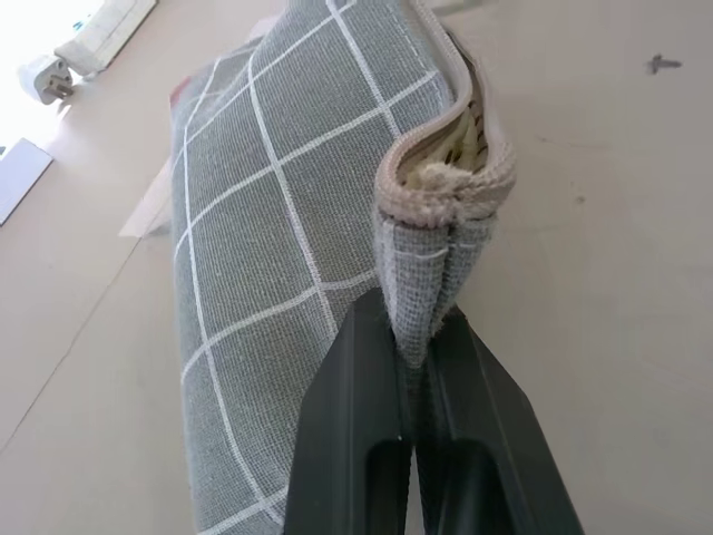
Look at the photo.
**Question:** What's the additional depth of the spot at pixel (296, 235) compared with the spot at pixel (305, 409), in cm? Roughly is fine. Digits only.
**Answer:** 5

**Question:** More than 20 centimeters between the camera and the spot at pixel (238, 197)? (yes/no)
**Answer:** No

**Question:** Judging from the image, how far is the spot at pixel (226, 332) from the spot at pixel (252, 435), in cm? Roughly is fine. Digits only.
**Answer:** 3

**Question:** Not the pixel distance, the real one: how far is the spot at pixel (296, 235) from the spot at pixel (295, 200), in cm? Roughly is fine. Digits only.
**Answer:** 1

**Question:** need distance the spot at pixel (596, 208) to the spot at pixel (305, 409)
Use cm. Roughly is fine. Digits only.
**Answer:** 9

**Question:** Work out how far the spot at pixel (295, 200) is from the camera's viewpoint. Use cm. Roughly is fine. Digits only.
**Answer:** 12

